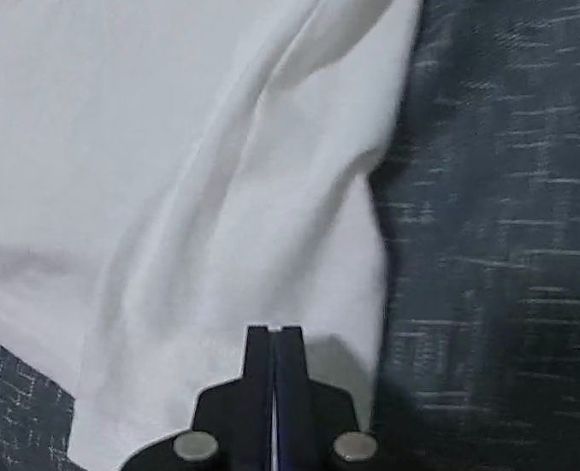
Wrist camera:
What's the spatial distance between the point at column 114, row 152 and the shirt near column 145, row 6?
66 mm
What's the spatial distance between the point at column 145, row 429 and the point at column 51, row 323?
62 mm
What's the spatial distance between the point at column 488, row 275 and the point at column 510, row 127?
45 mm
